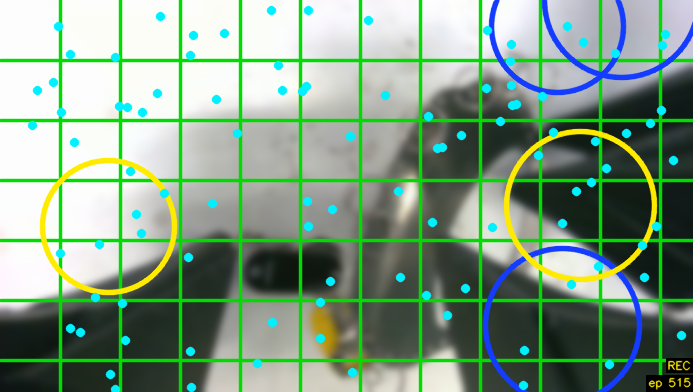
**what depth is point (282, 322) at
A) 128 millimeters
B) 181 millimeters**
B) 181 millimeters

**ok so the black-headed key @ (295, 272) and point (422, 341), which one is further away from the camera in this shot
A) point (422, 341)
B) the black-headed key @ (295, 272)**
A) point (422, 341)

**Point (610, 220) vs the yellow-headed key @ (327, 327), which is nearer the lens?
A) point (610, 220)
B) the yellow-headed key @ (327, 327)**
A) point (610, 220)

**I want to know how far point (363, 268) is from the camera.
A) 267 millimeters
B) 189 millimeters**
B) 189 millimeters

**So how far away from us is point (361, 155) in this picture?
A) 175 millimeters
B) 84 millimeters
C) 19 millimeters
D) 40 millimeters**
A) 175 millimeters

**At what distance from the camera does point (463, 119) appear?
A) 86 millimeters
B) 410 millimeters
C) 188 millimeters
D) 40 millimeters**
C) 188 millimeters

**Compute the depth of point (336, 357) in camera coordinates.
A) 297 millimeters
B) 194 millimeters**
B) 194 millimeters

